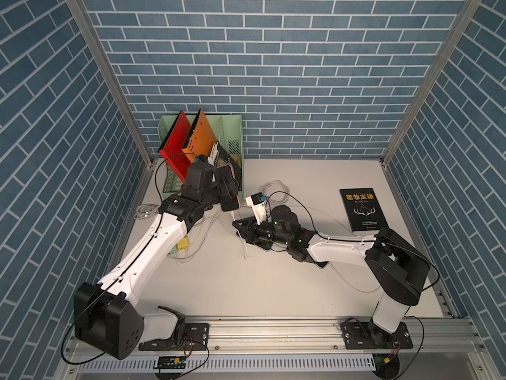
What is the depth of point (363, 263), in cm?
52.1
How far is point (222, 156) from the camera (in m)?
0.988
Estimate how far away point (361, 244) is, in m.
0.535
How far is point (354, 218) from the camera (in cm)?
102.5
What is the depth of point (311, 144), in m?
1.202
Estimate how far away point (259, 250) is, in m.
0.935
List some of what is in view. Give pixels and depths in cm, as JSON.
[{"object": "black book with deer", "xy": [364, 200], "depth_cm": 106.2}]
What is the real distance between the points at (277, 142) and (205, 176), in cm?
66.4
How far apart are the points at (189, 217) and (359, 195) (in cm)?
80.2
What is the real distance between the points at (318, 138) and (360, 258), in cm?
75.7
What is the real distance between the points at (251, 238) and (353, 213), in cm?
51.5
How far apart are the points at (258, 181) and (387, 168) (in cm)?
68.3
